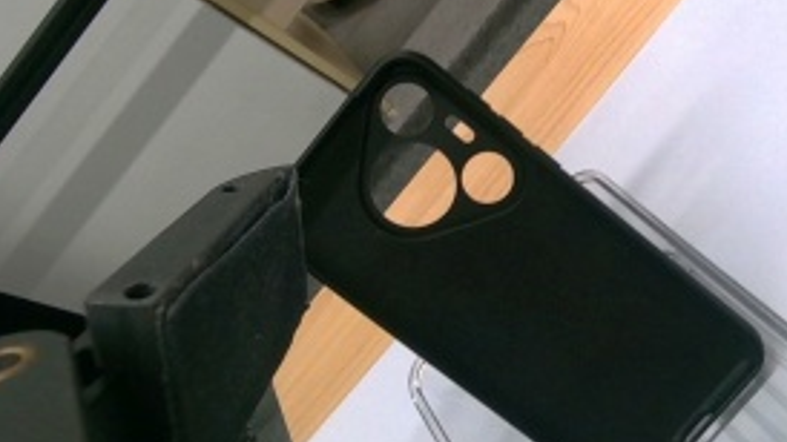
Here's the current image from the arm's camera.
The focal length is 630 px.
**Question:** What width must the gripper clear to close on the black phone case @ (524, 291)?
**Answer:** Approximately 7.7 centimeters.

